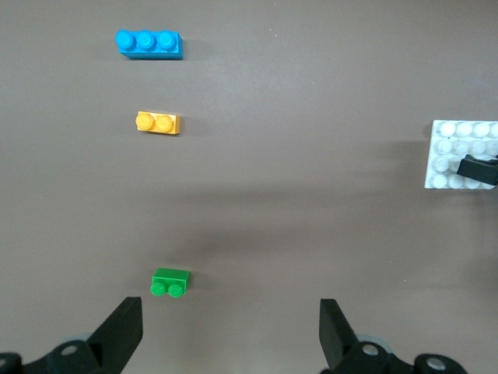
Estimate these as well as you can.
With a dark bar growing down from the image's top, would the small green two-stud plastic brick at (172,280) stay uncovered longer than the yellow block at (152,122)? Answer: yes
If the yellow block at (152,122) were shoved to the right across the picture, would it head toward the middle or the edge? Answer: the middle
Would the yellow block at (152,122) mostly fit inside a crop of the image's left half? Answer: yes
